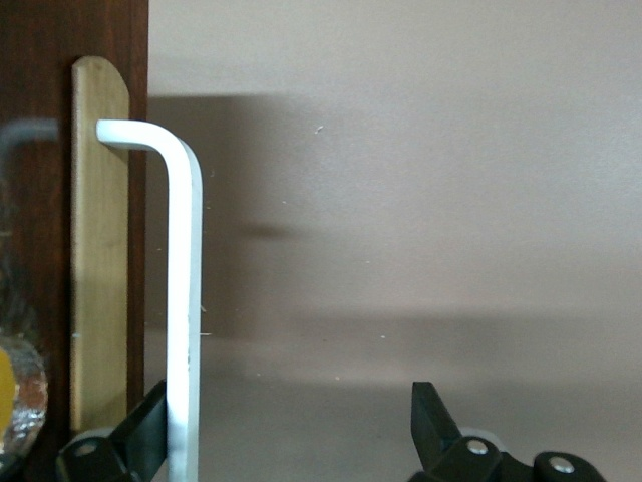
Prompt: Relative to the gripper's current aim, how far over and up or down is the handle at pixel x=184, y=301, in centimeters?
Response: 3.5cm left and 4.7cm up.

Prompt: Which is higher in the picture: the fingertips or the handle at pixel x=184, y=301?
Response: The handle at pixel x=184, y=301.

